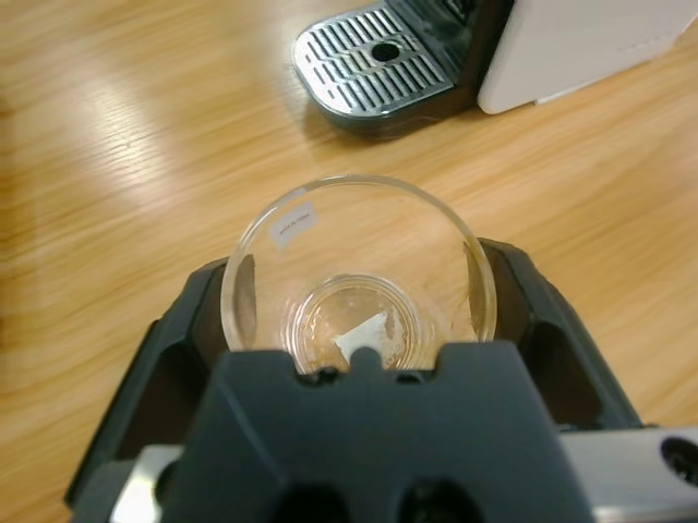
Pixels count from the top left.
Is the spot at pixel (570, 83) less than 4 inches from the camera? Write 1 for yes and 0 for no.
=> 0
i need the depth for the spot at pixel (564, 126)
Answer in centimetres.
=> It's about 21 centimetres away.
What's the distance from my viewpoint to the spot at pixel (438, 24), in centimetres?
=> Its depth is about 18 centimetres.
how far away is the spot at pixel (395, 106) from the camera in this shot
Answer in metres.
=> The spot at pixel (395, 106) sits about 0.18 metres away.
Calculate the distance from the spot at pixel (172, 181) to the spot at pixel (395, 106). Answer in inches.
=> My estimate is 5 inches.
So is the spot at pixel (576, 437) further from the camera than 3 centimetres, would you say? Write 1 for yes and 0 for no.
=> 1
